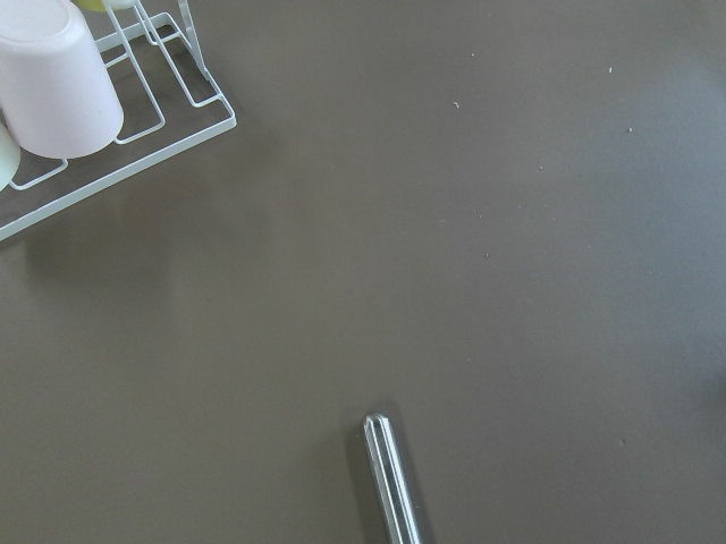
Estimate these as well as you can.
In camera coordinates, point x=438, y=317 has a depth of 44.5 centimeters.
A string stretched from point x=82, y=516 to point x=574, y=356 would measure 39.9 centimeters.
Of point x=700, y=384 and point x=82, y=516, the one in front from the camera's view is point x=82, y=516.
